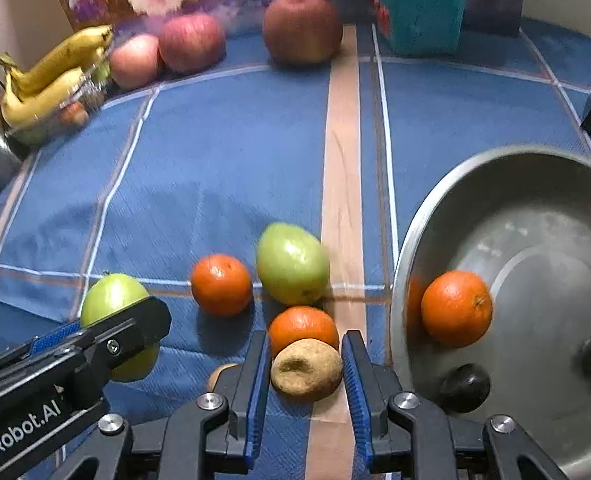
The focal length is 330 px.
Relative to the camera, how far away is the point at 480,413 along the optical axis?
140 mm

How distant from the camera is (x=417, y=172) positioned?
0.208m

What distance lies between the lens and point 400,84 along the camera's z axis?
0.251m

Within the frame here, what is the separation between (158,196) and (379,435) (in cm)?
23.8

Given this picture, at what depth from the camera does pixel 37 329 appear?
219 mm

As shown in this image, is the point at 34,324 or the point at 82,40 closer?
the point at 34,324

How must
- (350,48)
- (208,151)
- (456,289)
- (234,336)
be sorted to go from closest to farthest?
(456,289) < (234,336) < (208,151) < (350,48)

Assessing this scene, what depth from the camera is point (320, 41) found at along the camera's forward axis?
25.5 cm

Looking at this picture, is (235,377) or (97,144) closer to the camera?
(235,377)

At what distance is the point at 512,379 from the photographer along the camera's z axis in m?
0.144

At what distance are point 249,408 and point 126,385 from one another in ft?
0.529

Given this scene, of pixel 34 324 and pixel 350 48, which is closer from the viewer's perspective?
pixel 34 324

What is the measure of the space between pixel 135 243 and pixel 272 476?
0.190 metres

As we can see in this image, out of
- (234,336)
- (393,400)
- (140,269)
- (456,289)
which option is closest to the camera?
(393,400)

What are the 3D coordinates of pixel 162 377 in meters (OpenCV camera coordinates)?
(-0.086, 0.087, 0.183)

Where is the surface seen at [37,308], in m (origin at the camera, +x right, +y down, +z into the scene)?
(-0.241, 0.060, 0.228)

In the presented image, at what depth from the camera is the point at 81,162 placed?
0.985ft

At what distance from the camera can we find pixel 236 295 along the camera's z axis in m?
0.175

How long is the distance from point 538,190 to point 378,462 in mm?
207

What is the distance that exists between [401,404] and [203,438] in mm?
49

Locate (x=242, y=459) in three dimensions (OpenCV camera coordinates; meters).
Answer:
(-0.012, 0.049, 0.061)

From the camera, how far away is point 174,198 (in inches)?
9.49

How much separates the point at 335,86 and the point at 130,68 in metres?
0.241
